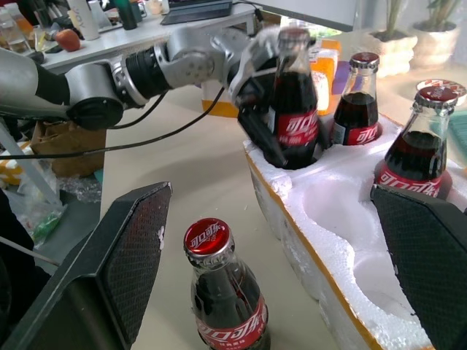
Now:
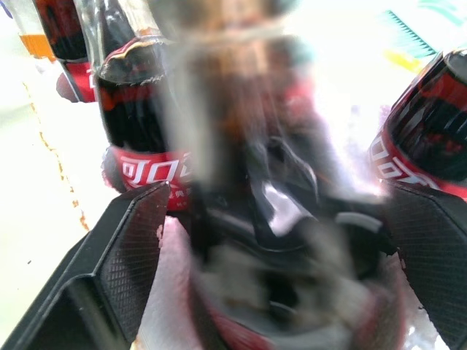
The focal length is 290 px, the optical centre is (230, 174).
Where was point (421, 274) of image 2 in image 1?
on the gripper
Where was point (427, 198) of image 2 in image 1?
on the gripper
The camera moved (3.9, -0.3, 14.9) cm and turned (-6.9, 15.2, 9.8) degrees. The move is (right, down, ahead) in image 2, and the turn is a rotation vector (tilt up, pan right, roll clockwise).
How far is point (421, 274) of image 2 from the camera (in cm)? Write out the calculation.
Same point in image 1: it moves with the camera, so can't triangulate
Estimated depth ≈ 7.4 cm
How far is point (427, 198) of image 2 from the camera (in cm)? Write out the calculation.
Same point in image 1: it moves with the camera, so can't triangulate
Estimated depth ≈ 7.2 cm
